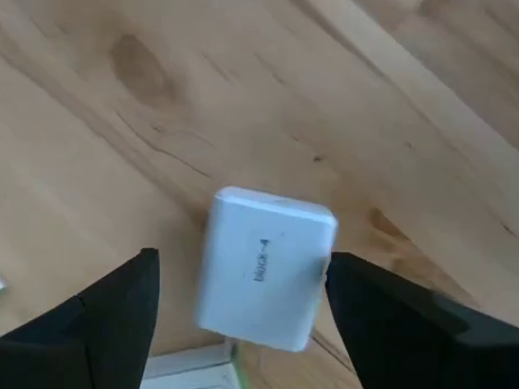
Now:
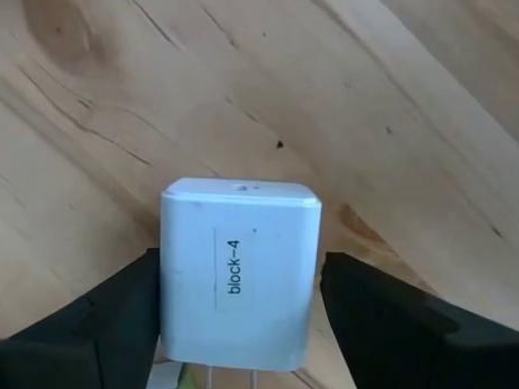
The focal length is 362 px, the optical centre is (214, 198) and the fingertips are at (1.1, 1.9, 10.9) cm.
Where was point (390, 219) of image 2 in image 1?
[414, 220]
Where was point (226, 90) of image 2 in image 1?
[273, 117]
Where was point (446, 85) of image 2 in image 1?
[456, 107]
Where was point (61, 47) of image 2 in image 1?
[141, 86]
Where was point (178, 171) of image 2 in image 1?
[230, 180]
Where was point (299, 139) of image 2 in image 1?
[335, 154]
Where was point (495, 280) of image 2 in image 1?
[507, 272]
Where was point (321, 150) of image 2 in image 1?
[352, 163]
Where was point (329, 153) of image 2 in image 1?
[359, 165]
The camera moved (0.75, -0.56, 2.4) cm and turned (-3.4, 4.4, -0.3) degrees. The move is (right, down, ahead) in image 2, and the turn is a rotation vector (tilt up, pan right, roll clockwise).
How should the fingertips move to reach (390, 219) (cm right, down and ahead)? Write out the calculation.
Same point in image 1: (414, 220)
Lens distortion: small
Corrected for the turn = (414, 220) rotated by (3.4, -4.4, 0.3) degrees = (379, 199)
Disparity in y = 199 - 219 = -20 px
Pixels from centre = 199 - 198 = 1 px
Depth = (focal length * move down - pixels from centre * move ahead) / disparity = (362 * (-0.56) - 1 * 2.4) / (-20) = (-202.72 - 2.4) / (-20) = -205.12 / (-20) = 10.3 cm
Right of the camera = (x - centre x) * depth / focal length = (390 - 214) * 10.3 / 362 = 5.0 cm
Down from the camera = (y - centre y) * depth / focal length = (219 - 198) * 10.3 / 362 = 0.6 cm
From the fingertips = (right, down, depth) - fingertips = (5.0, 0.6, 10.3) - (1.1, 1.9, 10.9) = (3.9, -1.3, -0.6) cm
Between the fingers? maybe
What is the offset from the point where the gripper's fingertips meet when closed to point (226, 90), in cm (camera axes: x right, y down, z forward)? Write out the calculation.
Same point in image 1: (273, 117)
Lens distortion: small
Corrected for the turn = (273, 117) rotated by (3.4, -4.4, 0.3) degrees = (246, 95)
Disparity in x = 246 - 226 = 20 px
Pixels from centre = 246 - 214 = 32 px
Depth = (focal length * move right - pixels from centre * move ahead) / disparity = (362 * 0.75 - 32 * 2.4) / 20 = (271.5 - 76.8) / 20 = 194.7 / 20 = 9.7 cm
Right of the camera = (x - centre x) * depth / focal length = (226 - 214) * 9.7 / 362 = 0.3 cm
Down from the camera = (y - centre y) * depth / focal length = (90 - 198) * 9.7 / 362 = -2.9 cm
From the fingertips = (right, down, depth) - fingertips = (0.3, -2.9, 9.7) - (1.1, 1.9, 10.9) = (-0.8, -4.8, -1.2) cm
Between the fingers? no
